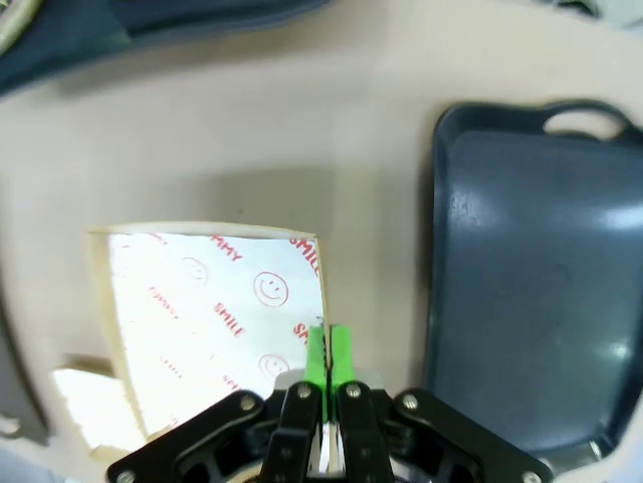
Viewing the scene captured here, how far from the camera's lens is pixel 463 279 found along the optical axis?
0.283 meters

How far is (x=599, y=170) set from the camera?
0.253m

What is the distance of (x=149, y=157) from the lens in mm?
279

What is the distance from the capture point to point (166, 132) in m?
0.273

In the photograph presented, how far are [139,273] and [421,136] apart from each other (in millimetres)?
217

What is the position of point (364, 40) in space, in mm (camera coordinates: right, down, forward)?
(32, -160, 247)

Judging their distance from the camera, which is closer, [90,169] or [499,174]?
[499,174]

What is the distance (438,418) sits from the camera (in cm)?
9.1

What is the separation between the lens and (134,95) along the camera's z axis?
266 mm

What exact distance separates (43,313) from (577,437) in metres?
0.652

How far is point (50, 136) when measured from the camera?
0.278 metres

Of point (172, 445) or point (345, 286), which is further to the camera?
point (345, 286)

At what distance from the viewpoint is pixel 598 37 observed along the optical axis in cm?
22.5

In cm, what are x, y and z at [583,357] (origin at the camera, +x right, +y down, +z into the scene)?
(26.9, 11.1, 29.7)

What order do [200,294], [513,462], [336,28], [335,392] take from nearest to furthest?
[513,462], [335,392], [200,294], [336,28]

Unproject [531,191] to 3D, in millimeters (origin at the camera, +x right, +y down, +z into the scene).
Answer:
(171, -48, 263)

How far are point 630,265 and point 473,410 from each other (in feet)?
0.715

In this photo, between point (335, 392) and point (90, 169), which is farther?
point (90, 169)

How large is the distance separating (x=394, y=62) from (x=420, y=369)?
0.859 feet

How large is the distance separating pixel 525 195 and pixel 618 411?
31.5 centimetres

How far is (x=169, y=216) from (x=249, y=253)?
0.563ft

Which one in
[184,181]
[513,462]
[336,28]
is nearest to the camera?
[513,462]

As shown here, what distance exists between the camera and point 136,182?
0.935 ft
